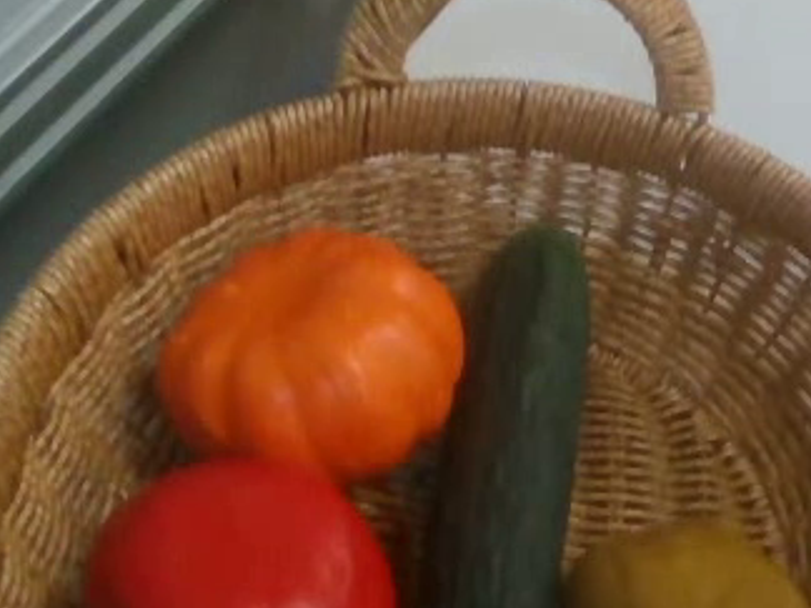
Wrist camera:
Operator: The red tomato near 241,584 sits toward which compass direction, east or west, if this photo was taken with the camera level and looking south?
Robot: east
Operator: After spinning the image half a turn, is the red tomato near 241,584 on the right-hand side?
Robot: yes
